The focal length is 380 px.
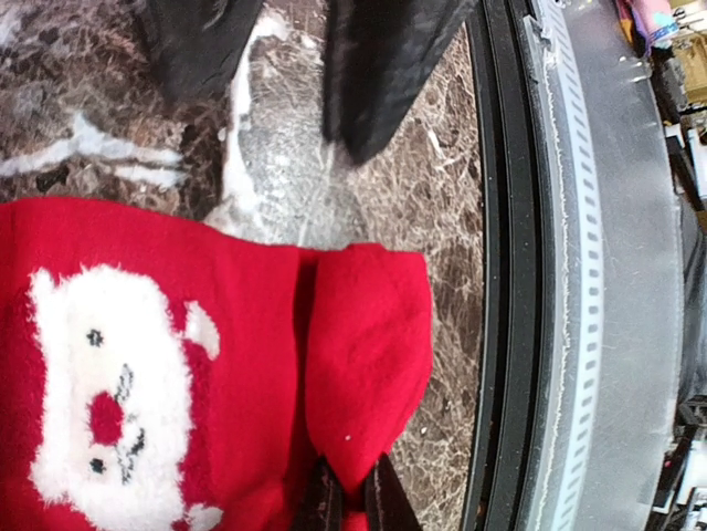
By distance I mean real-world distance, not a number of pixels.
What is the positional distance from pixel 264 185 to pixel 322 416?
0.059 m

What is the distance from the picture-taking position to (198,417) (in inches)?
3.01

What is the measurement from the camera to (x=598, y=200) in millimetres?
204

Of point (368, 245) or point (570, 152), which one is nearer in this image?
point (368, 245)

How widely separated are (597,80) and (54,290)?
361mm

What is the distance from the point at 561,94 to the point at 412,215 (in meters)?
0.159

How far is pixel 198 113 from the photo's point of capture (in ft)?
0.282

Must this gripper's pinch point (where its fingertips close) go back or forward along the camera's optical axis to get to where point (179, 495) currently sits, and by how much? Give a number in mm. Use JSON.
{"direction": "back", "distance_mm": 19}

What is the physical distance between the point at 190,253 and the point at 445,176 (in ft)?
0.304

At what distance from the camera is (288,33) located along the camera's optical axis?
10.1 cm

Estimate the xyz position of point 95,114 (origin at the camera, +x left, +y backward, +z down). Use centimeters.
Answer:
(5.9, -7.2, -3.6)

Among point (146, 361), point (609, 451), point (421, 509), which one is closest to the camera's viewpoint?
point (146, 361)

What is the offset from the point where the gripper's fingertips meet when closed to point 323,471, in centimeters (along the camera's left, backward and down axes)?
(0.7, 1.5, -0.7)

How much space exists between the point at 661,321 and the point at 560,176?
0.281 metres

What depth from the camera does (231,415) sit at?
0.080m

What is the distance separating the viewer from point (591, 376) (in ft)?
0.615

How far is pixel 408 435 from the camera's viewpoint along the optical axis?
0.116 m

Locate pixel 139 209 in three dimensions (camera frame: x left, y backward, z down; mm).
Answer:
(44, -73, -12)

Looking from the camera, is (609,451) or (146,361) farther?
(609,451)

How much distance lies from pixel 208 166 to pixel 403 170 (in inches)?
2.47

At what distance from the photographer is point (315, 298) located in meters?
0.088

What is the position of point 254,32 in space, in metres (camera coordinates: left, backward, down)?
(0.026, -0.095, -0.069)

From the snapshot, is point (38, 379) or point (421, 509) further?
point (421, 509)

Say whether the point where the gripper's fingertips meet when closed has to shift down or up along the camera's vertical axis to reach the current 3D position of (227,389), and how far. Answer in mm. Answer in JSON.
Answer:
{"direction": "up", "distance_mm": 24}

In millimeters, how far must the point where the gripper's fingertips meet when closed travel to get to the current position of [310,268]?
53

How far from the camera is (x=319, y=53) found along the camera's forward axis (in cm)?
10.6

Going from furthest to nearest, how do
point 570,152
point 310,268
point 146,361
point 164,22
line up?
1. point 570,152
2. point 310,268
3. point 146,361
4. point 164,22
